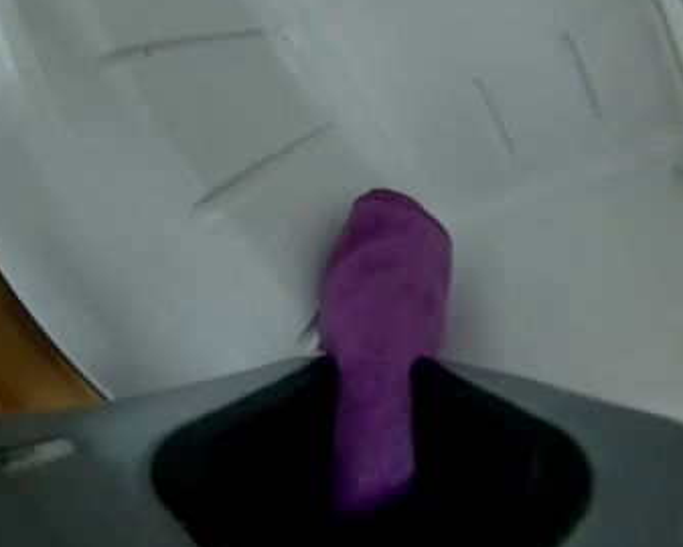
Prompt: So how far away from us is the spot at pixel 165,207 in this picture? Roughly is fine. Say it as you would aloud.
Response: nine centimetres

Prompt: What's the front-to-back distance from the spot at pixel 118,59 to the spot at pixel 540,35, relative to the camera? Roughly is fine. Say it as you would aloud.
Response: three centimetres

Prompt: Compared to the spot at pixel 201,140, how much farther from the lens is the spot at pixel 367,118? Roughly is fine. Say it as you would aloud.
Response: eight centimetres

Prompt: What distance separates the spot at pixel 252,86 from the camera? Roughly is fine. Say it as you would aloud.
Response: thirteen centimetres

Prompt: If I'm looking through this camera, how far away is the spot at pixel 388,88? Roughly is fine. Say it as you would aloud.
Response: seventeen centimetres

Prompt: I'm wondering how far the spot at pixel 252,86 is from the spot at pixel 201,140. Roughly is fine. Say it as you would aloud.
Response: five centimetres

Prompt: How far is the spot at pixel 540,35 to the spot at pixel 388,88? Roughly is fine. Say it as you would aloud.
Response: ten centimetres

